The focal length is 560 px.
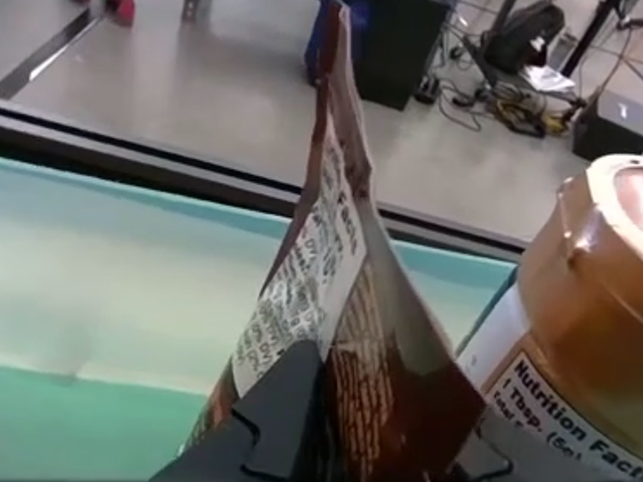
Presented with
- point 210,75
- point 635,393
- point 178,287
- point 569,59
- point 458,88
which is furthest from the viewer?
point 569,59

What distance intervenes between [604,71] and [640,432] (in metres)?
3.722

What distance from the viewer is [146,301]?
192 millimetres

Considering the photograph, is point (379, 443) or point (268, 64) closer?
point (379, 443)

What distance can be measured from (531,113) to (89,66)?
198.2 centimetres

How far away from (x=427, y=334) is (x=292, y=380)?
2.9cm

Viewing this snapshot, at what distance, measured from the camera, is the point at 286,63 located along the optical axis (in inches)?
99.34

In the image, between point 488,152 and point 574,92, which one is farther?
point 574,92

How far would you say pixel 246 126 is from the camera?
200.2 cm

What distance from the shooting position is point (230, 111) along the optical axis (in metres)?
2.055

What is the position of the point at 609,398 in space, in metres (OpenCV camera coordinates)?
(0.046, 0.025, 0.091)

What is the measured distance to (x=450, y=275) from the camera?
9.61 inches

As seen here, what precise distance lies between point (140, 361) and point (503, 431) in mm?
132

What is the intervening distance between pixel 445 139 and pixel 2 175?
231.9cm

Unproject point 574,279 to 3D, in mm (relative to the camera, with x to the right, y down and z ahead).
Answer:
(41, 6, 93)

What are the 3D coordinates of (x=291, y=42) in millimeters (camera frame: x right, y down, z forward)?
(-149, -947, 2708)

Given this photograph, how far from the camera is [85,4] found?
2400mm

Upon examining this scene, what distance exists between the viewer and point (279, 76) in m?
2.395

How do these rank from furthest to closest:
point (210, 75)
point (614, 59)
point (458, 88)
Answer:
point (614, 59) > point (458, 88) > point (210, 75)

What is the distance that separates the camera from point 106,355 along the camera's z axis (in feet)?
0.560

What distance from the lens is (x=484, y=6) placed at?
3.338 metres

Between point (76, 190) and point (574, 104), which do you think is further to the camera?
point (574, 104)

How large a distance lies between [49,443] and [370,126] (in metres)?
2.218
